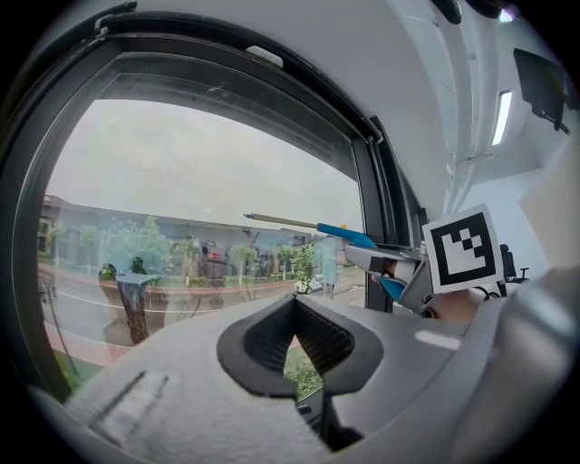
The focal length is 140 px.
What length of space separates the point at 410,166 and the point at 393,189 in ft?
2.012

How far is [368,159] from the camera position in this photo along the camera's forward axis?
1.265 ft

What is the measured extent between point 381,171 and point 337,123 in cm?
21.2

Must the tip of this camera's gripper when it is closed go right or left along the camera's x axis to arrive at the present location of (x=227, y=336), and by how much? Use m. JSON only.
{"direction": "left", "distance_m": 0.039}

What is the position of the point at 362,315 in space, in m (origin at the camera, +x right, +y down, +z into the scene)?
(0.042, 0.052, 0.068)

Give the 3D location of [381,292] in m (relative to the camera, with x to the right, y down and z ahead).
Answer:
(0.243, 0.171, 0.313)

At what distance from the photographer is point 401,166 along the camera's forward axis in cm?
68.8

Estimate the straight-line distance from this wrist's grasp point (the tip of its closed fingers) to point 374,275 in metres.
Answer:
0.100

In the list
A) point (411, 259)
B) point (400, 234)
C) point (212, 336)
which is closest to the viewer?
point (212, 336)

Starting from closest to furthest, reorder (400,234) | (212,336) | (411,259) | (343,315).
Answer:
(212,336), (343,315), (411,259), (400,234)

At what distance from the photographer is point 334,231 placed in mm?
223

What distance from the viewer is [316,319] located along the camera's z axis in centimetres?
7.7

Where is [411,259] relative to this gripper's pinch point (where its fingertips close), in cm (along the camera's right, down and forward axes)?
(11.3, -2.3, 0.1)

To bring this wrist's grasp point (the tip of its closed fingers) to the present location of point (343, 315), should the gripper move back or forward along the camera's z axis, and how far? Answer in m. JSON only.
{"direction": "back", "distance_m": 0.039}

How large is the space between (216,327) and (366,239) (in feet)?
0.711

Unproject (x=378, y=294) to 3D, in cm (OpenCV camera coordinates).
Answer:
(23.7, 18.1, 31.9)

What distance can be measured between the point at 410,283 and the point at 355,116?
0.423 metres

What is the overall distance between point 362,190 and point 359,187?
0.68 inches

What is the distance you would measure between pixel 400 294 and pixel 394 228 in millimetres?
250

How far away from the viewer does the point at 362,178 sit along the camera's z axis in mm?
401

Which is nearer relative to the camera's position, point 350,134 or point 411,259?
point 411,259

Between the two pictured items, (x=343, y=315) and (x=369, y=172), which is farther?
(x=369, y=172)

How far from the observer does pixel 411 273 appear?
111mm

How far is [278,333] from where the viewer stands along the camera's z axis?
8.0cm

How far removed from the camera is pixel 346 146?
0.427m

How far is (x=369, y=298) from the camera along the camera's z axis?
336 millimetres

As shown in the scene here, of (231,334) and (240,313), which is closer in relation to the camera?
(231,334)
